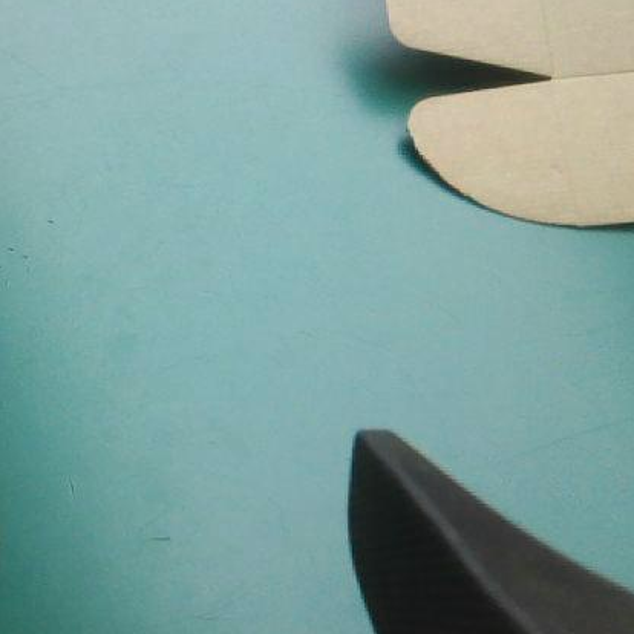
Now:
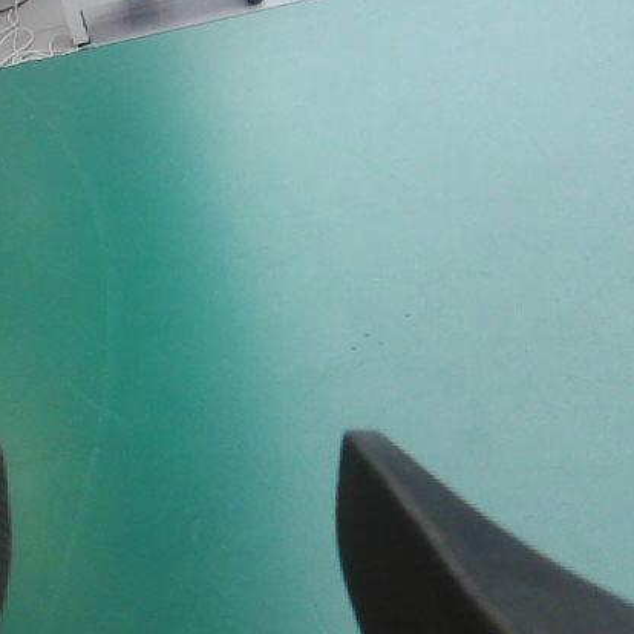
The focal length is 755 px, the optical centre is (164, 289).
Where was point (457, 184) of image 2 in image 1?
[92, 69]
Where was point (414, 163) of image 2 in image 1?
[47, 46]
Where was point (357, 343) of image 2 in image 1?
[2, 259]
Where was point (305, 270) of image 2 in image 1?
out of view
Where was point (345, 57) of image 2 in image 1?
out of view
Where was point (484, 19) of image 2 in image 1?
out of view
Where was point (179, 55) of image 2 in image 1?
out of view
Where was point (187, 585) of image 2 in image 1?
out of view
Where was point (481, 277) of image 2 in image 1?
[121, 171]
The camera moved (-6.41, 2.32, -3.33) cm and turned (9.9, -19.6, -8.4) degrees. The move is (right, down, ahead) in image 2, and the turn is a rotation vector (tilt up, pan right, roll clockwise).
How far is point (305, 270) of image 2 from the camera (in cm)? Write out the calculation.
Match in image 1: out of view, so can't triangulate
Depth ≈ 51.7 cm
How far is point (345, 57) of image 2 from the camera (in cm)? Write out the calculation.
Match in image 1: out of view, so can't triangulate
Depth ≈ 65.4 cm
